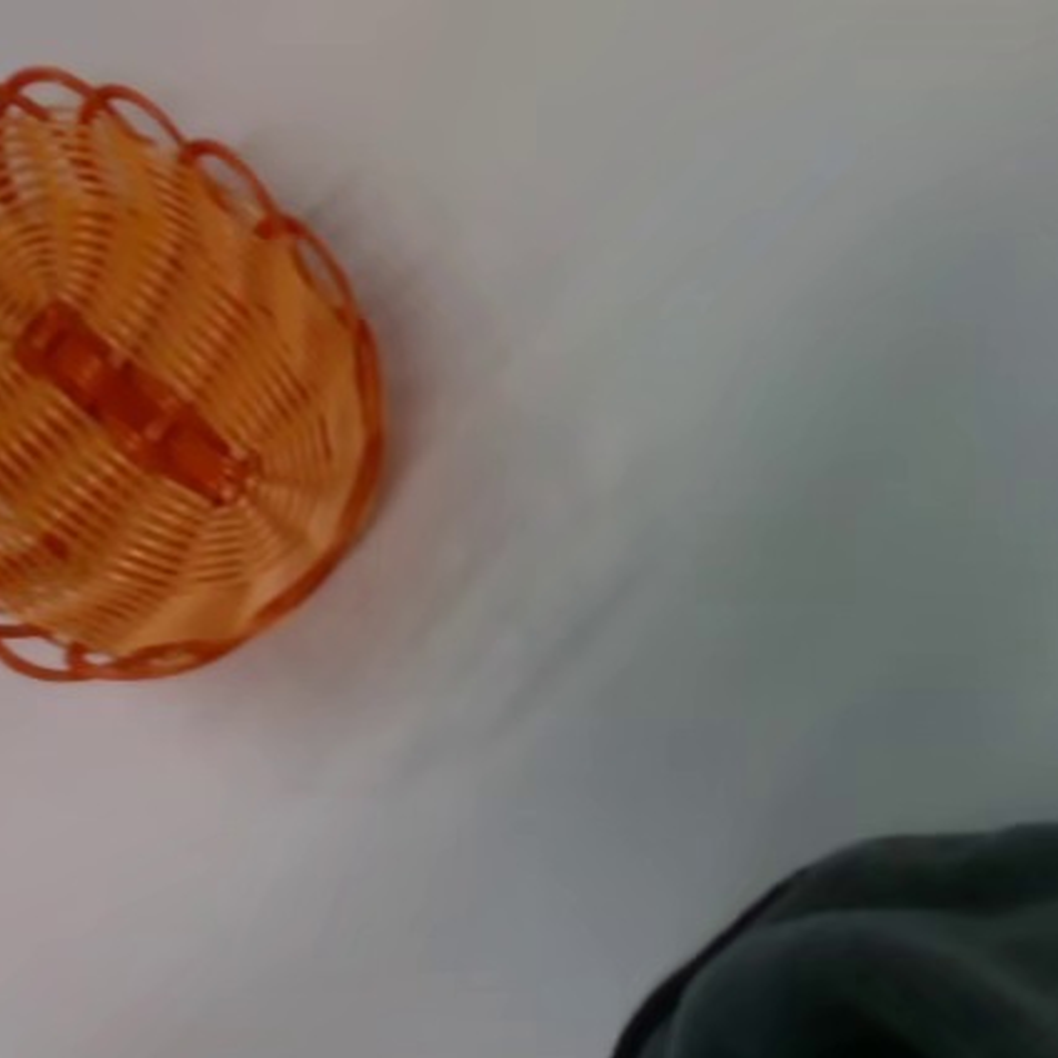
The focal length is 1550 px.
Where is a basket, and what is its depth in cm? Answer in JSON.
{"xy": [138, 363], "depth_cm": 31.0}
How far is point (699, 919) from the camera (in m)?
0.34
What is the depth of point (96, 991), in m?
0.35
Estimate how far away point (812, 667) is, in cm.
34.3
